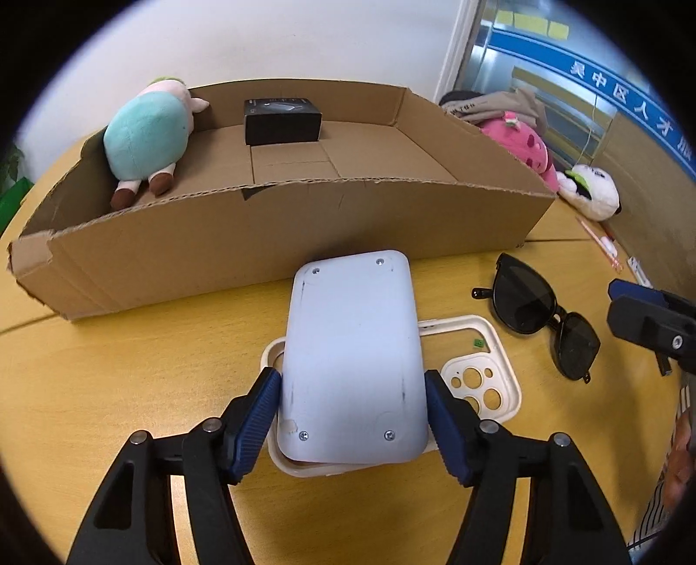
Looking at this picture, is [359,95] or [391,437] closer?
[391,437]

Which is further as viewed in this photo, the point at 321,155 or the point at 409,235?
the point at 321,155

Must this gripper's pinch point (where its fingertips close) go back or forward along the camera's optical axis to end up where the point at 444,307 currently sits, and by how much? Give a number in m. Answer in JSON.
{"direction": "forward", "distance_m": 0.048}

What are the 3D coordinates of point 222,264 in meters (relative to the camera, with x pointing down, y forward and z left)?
(-0.019, 0.129, 0.067)

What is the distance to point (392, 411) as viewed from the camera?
9.8 centimetres

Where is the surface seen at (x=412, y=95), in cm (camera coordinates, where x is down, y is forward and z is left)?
(-33.7, 33.4, -10.3)

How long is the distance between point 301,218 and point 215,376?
3.66 inches

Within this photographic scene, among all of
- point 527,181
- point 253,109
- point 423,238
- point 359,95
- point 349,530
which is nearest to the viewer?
point 349,530

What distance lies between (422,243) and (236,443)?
6.32 inches

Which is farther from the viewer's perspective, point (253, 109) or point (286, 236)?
point (253, 109)

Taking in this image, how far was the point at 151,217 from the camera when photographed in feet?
0.269

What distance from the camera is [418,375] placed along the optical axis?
0.347 ft

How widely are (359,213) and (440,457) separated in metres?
0.134

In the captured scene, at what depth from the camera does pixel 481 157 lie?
25.6 centimetres

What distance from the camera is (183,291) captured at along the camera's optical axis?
0.447 ft

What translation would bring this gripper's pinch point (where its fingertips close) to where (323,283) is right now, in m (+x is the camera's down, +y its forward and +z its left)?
(-0.043, 0.002, 0.013)

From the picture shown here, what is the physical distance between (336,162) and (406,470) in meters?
0.292

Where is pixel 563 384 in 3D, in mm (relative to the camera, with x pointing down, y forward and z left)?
(67, 154, -170)

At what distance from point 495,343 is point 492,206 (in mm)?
94

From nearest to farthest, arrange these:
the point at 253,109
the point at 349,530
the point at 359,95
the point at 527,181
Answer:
the point at 349,530 < the point at 527,181 < the point at 253,109 < the point at 359,95

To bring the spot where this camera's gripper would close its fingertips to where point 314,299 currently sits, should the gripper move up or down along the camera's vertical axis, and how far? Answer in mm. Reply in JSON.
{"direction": "up", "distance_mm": 35}

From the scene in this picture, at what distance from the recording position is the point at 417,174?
28.9 cm

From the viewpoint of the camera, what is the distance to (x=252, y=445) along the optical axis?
0.073m

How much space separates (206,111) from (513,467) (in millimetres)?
471

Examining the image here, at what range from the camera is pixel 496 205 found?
15.7cm

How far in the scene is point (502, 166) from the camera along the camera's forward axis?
23.1cm

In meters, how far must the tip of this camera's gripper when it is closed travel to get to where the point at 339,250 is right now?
0.068
